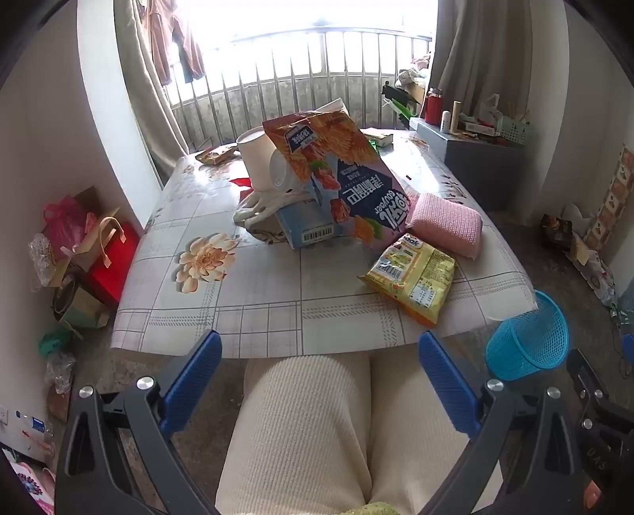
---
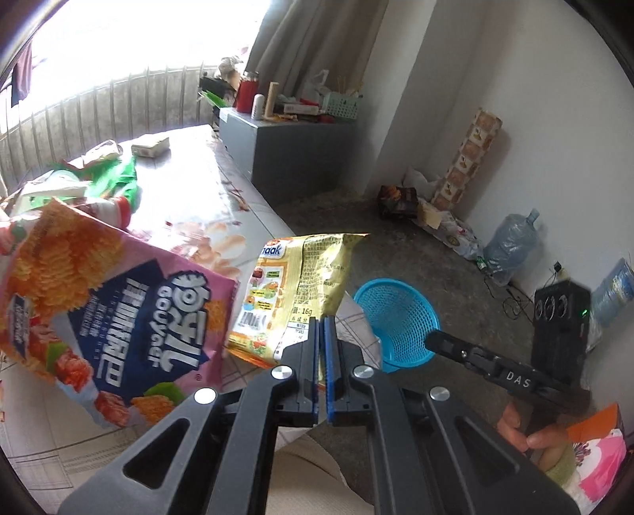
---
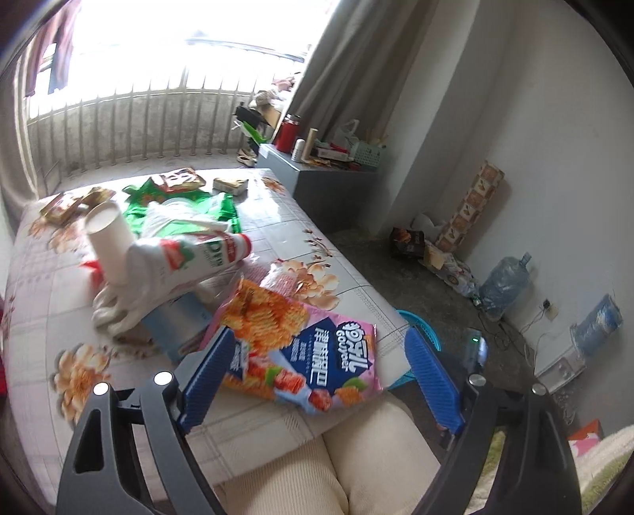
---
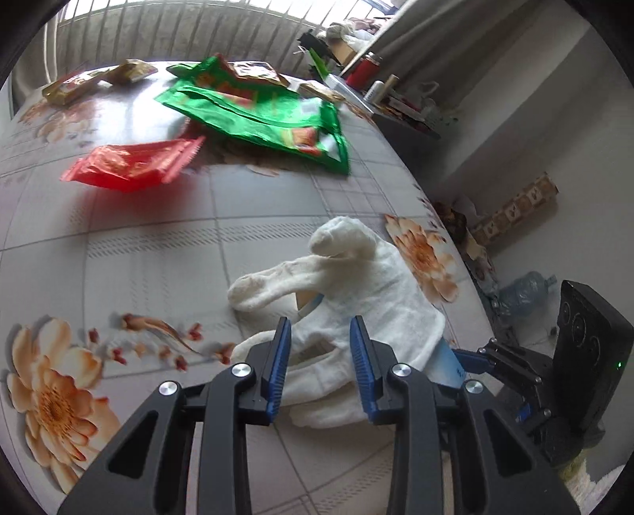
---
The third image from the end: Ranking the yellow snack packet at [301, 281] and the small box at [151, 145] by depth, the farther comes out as the small box.
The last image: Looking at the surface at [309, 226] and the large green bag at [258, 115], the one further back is the large green bag at [258, 115].
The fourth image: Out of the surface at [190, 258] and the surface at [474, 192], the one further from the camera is the surface at [474, 192].
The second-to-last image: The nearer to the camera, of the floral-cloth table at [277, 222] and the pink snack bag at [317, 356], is the pink snack bag.
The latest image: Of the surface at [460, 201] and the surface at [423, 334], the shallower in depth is the surface at [423, 334].
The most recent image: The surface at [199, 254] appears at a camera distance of 5.8 inches.
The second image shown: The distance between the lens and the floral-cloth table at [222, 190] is 12.3 inches.
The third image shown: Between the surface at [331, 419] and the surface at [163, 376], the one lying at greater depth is the surface at [331, 419].
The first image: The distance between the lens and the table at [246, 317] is 10.0 inches.
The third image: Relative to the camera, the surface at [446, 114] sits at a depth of 40.9 inches.
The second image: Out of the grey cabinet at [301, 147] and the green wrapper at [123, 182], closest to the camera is the green wrapper.
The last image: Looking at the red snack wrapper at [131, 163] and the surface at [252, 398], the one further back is the red snack wrapper at [131, 163].
